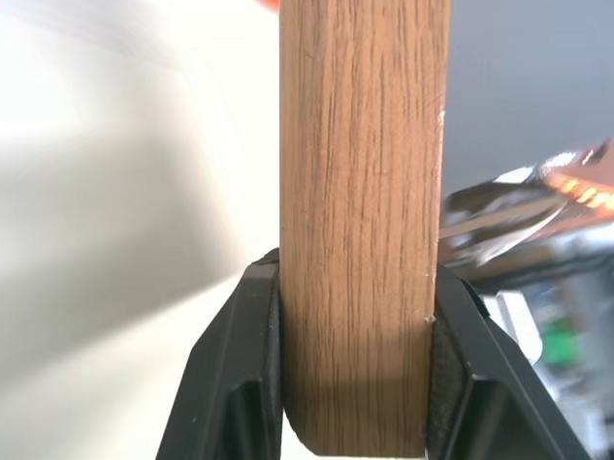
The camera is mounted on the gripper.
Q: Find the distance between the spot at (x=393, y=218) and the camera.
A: 0.066 meters
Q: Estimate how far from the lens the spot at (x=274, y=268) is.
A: 0.081 meters
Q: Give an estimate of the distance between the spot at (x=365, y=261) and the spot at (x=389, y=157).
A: 0.019 meters
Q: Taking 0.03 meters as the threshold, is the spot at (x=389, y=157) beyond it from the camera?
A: yes
